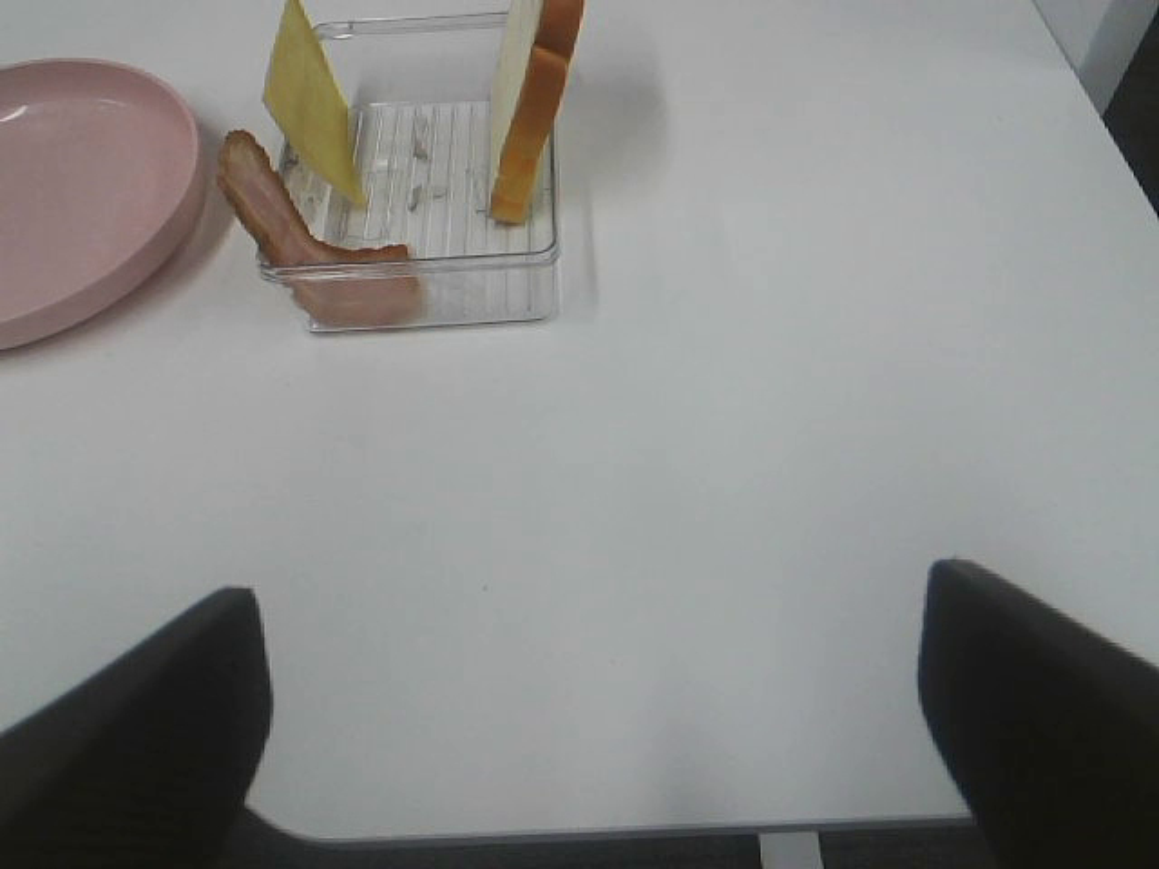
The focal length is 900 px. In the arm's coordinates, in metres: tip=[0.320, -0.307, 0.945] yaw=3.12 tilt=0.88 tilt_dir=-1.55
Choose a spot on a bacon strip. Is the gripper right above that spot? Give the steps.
Bacon strip: at (355, 303)
Going straight down, the gripper lands at: (592, 807)
Gap right in the image ≈ -0.108 m
Gap up in the image ≈ 0.216 m
Image right, in the arm's axes = (cos(yaw), sin(yaw)) = (cos(3.12), sin(3.12)) = (-1.000, 0.022)
Image up, in the arm's axes = (-sin(yaw), cos(yaw)) = (-0.022, -1.000)
Move = gap right × image right + gap up × image up = -0.108 × (-1.000, 0.022) + 0.216 × (-0.022, -1.000) = (0.103, -0.218) m
Target = tip + move = (0.320, -0.307) + (0.103, -0.218) = (0.423, -0.525) m
Distance to move = √(0.103² + (-0.218)²) = 0.241 m
Lined up (within 0.02 m)? 0.241 ≥ 0.02, so no
